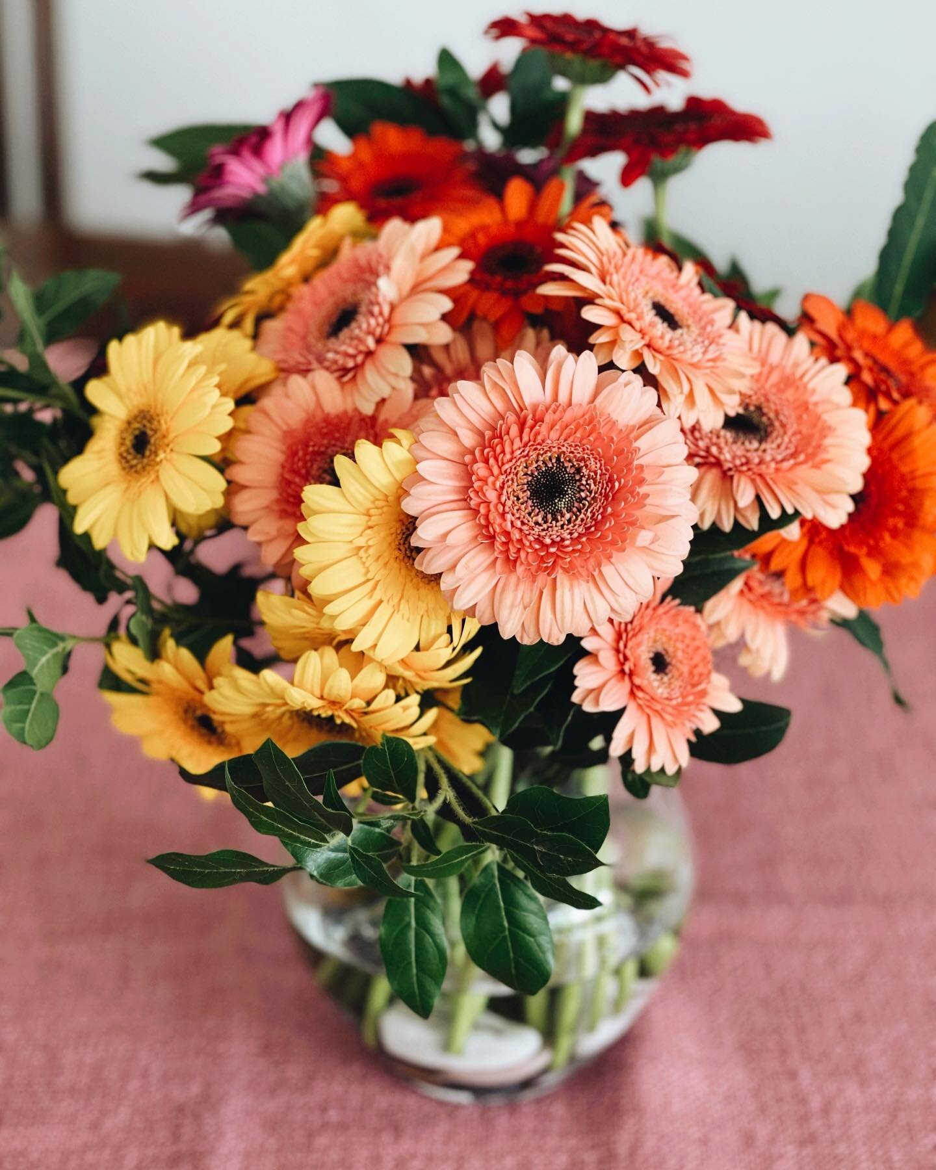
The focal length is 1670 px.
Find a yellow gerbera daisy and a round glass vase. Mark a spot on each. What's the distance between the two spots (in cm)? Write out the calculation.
Yellow gerbera daisy: at (147, 442), depth ~ 64.3 cm
Round glass vase: at (489, 1010), depth ~ 78.6 cm
Difference across the image ~ 28.8 cm
Depth difference = 78.6 - 64.3 = 14.3 cm
Straight-line distance = sqrt(difference across the image**2 + depth difference**2) = sqrt(28.8**2 + 14.3**2) = 32.2 cm
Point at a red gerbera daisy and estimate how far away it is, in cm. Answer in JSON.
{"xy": [662, 132], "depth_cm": 69.6}
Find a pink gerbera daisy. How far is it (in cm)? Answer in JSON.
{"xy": [549, 495], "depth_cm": 59.2}
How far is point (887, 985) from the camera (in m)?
0.864
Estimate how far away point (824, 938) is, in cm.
89.6
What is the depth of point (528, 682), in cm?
61.1
